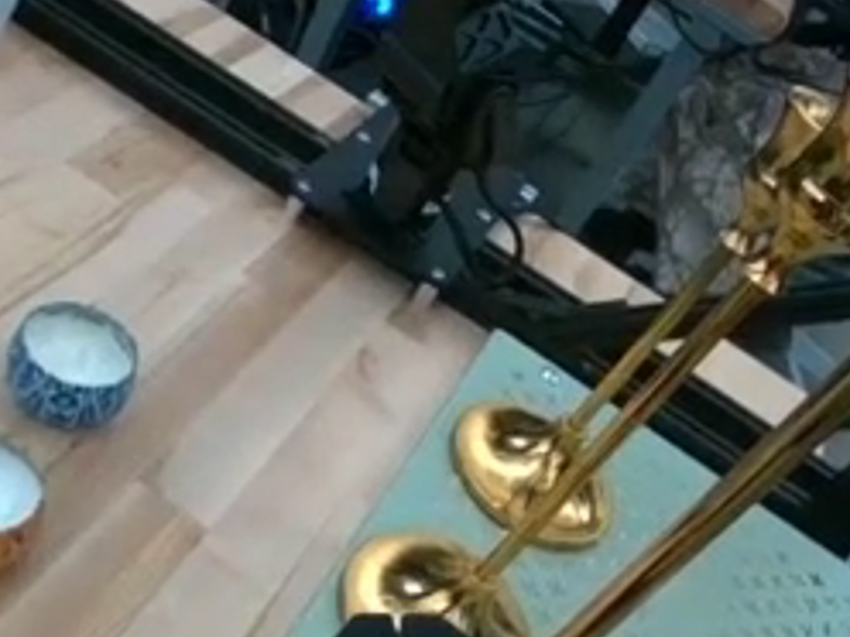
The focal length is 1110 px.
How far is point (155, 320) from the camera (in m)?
0.663
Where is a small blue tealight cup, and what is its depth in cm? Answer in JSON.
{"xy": [70, 354], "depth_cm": 55.9}
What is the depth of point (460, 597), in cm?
34.8
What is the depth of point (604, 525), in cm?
43.5
